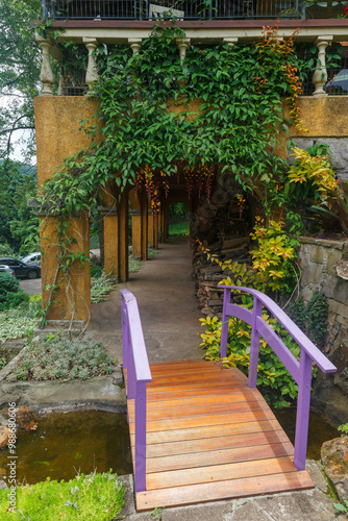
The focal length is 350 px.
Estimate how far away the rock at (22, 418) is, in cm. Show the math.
Edge pixels: (9, 408), (36, 428)
True span ≈ 34.2 cm
Span in pixels = sqrt((36 - 9)^2 + (428 - 408)^2) = 34 px
Distance = focal length * true span / span in pixels = 350 * 34.2 / 34 = 352.1 cm
